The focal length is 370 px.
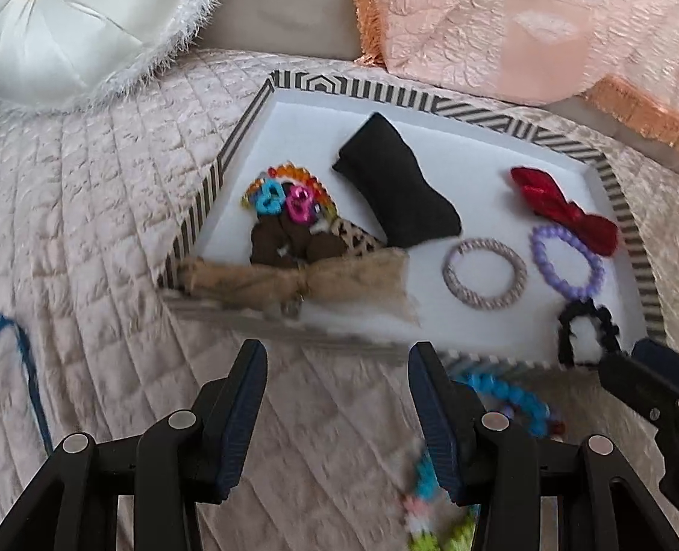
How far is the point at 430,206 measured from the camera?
0.225 metres

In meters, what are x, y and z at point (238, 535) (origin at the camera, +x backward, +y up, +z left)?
(-0.145, -0.128, 0.049)

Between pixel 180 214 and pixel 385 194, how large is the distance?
14.6 cm

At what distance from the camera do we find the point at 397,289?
0.205 metres

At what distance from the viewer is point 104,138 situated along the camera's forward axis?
0.936 feet

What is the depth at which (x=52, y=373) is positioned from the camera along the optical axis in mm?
165

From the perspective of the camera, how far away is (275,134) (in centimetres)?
29.3

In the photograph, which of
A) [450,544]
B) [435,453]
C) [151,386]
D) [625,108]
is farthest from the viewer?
[625,108]

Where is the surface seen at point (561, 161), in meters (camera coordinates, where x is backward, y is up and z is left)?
(-0.307, 0.111, -0.219)

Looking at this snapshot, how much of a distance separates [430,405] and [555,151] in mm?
318

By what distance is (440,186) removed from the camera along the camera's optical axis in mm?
277

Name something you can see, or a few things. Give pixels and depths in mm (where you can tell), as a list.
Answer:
- quilted bed [99,206]: 244 mm
- purple bead bracelet [566,261]
- striped tray [635,255]: 232 mm

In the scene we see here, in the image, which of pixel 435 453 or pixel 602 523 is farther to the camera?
pixel 435 453

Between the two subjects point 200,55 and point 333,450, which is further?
point 200,55

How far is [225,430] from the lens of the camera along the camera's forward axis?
0.247 ft

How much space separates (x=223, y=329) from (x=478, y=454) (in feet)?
0.545

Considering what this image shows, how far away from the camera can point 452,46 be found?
1.156 ft

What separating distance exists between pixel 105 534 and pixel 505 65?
475 mm
